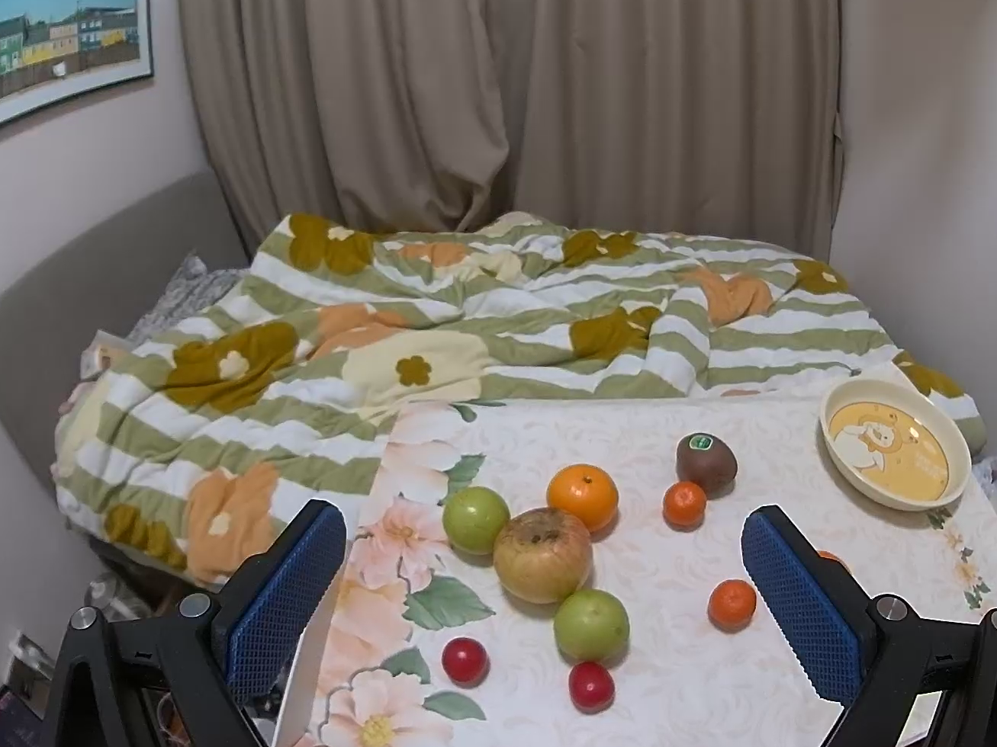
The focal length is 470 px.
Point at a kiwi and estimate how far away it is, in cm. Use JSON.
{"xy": [703, 460], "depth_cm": 38.9}
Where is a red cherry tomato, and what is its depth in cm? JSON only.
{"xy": [466, 663], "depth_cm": 26.7}
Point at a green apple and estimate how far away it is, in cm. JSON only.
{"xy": [474, 511], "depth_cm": 34.4}
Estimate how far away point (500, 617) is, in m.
0.317
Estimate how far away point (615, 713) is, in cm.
25.1
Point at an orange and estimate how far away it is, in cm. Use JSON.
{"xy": [585, 491], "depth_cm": 35.9}
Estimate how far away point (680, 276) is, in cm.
112.2
